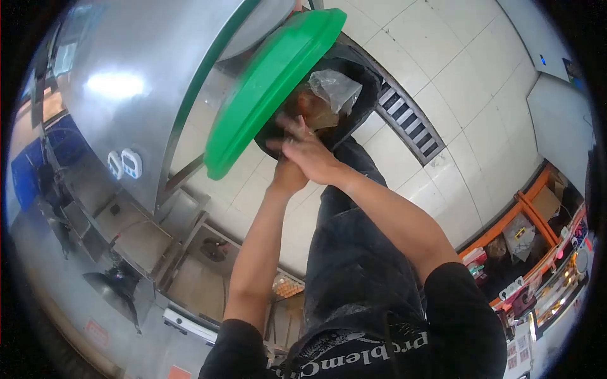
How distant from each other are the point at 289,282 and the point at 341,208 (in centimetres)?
129.2

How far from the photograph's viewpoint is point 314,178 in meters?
0.387

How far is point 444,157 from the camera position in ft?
3.375

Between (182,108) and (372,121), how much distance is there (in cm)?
93.6

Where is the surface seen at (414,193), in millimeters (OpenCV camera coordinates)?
(776, -11, 1205)

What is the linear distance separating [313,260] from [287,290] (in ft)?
4.473

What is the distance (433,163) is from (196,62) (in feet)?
4.437

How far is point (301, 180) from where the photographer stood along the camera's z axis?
1.455 feet

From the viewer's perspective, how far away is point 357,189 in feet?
1.257

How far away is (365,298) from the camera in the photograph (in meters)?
0.409

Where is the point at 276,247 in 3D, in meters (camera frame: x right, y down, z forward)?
(-0.060, 0.115, 0.413)

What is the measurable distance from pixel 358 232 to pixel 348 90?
44.1cm

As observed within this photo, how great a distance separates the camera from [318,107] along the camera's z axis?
2.045ft

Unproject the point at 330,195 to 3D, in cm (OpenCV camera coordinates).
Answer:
(11.3, 0.2, 82.1)

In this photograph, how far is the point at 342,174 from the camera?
383mm

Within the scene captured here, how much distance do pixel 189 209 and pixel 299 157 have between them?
1.394 meters

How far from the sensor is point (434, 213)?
4.018 ft

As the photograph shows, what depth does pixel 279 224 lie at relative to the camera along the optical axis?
42.1 cm
